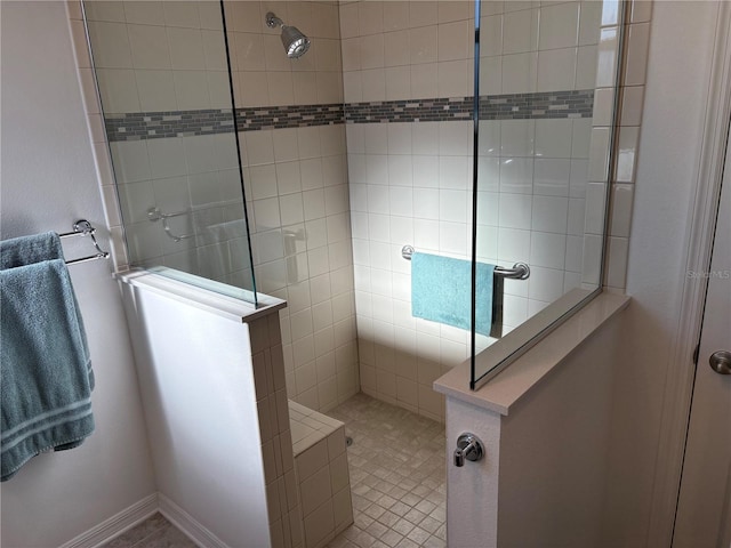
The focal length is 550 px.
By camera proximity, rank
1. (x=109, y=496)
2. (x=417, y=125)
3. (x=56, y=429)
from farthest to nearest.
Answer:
(x=417, y=125) > (x=109, y=496) > (x=56, y=429)

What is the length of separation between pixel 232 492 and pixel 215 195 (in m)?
0.95

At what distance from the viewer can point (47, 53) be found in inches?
66.7

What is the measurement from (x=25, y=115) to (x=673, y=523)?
2.35 metres

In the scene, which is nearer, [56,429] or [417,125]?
[56,429]

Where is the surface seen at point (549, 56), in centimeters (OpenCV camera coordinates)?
(45, -53, 134)

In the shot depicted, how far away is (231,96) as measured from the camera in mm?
1399

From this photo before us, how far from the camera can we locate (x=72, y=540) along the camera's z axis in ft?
6.51

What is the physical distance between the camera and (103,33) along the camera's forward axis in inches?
69.2

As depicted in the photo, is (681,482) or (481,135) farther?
(681,482)

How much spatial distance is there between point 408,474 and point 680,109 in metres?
1.78

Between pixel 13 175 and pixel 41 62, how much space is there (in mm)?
357

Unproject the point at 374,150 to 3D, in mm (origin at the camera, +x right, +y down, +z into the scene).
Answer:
(41, -592, 2641)

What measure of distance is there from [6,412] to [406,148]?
1815 mm

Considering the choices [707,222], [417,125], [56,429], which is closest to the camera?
[707,222]

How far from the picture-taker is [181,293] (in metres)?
1.70

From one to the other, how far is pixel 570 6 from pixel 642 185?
0.52m

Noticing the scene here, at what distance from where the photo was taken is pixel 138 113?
5.82 feet

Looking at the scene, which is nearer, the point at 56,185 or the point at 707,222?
the point at 707,222

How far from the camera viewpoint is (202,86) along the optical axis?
1628mm

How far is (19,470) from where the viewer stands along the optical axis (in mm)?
1790

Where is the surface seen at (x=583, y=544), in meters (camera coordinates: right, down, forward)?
(0.68, 0.84, 1.72)

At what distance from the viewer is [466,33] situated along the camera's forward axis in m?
2.21
